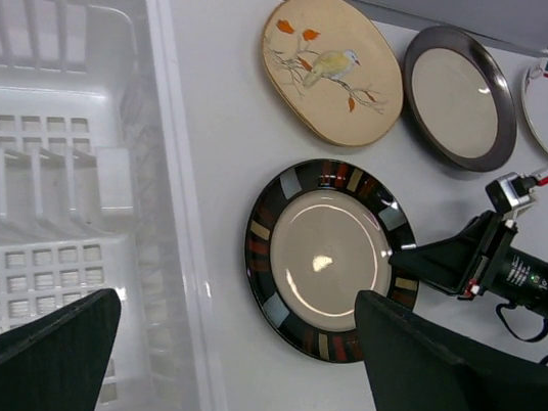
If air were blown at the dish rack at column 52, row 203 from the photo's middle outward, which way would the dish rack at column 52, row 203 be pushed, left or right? left
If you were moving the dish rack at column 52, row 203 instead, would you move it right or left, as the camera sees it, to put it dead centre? right
